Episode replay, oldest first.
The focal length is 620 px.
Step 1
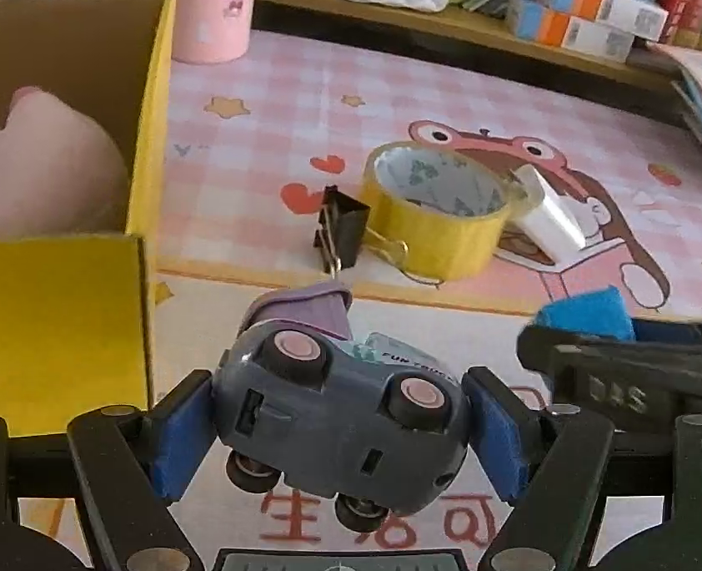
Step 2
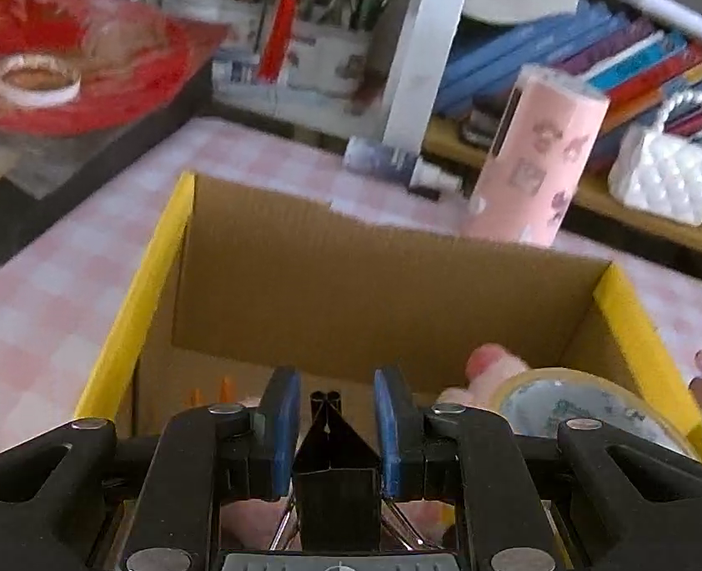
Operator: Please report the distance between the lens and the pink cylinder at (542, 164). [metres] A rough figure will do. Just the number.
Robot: 0.49
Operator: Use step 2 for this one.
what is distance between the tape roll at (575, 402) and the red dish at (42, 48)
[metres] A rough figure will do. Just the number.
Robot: 0.56
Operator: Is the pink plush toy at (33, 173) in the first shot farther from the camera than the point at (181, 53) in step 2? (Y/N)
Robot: N
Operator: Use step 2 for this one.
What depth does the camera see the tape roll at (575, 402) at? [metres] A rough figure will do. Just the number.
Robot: 0.22
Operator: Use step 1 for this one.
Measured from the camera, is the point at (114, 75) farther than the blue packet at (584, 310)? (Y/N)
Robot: Y
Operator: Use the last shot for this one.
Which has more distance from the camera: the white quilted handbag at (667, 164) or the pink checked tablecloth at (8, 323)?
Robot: white quilted handbag
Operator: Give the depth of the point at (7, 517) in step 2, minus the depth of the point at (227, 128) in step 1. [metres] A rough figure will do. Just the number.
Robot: -0.38
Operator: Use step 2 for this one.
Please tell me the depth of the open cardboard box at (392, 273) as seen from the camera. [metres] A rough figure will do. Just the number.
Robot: 0.33
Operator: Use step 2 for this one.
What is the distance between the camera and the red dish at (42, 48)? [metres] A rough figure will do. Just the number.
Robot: 0.52
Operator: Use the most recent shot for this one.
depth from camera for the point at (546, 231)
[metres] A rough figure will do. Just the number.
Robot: 0.53
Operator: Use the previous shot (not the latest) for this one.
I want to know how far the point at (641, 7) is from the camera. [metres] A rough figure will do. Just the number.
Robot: 0.60
